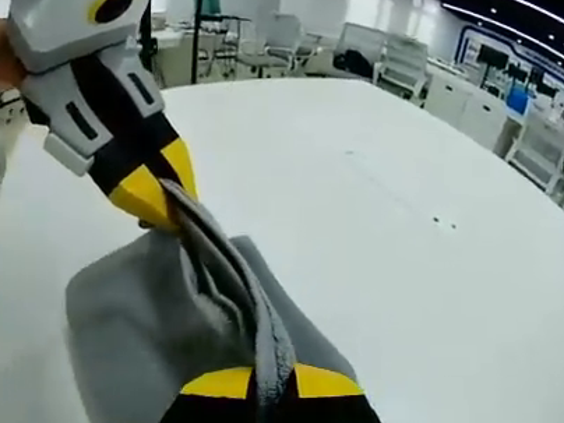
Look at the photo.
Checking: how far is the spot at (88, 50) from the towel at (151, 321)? Roughly 20.4 centimeters.
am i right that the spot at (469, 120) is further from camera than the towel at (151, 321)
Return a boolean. True
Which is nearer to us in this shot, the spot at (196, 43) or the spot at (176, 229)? The spot at (176, 229).
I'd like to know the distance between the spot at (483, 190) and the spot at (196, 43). Roughly 186.4 centimeters.
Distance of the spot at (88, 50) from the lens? Roughly 13.0 centimeters.
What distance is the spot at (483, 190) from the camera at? Roughly 52.1 centimeters.
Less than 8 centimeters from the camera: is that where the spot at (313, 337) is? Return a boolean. False
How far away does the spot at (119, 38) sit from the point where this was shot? Roughly 14.5 centimeters.
